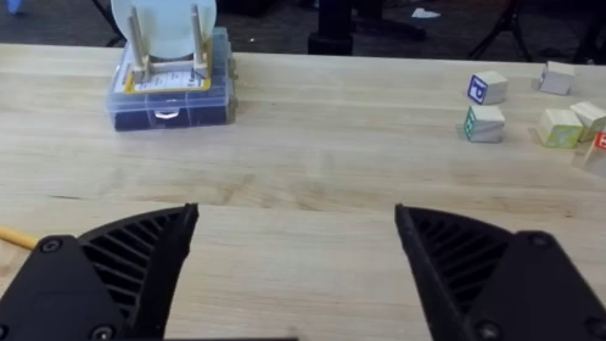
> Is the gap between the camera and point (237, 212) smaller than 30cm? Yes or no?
No.
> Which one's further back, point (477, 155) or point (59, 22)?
Point (59, 22).
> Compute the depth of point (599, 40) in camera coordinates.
About 198.3cm.
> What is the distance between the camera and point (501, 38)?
About 253.6cm.
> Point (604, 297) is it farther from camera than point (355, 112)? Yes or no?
No.
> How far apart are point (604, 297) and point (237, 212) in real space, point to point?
About 29.7cm.
